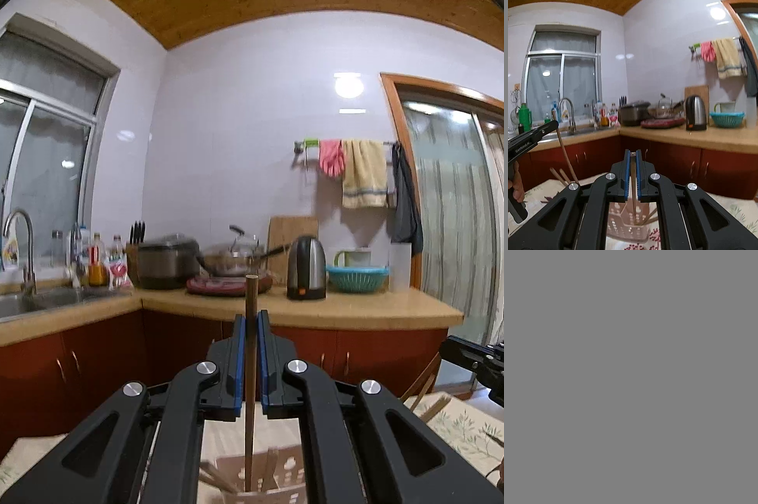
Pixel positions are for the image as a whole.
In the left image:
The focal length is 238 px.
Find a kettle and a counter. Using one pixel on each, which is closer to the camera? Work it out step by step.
Kettle: pixel (306, 268), depth ≈ 79.5 cm
Counter: pixel (365, 310), depth ≈ 66.0 cm
Comparison: 66.0 < 79.5
Answer: counter
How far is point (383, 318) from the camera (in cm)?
57.1
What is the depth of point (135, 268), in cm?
107.3
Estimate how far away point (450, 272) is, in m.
1.139
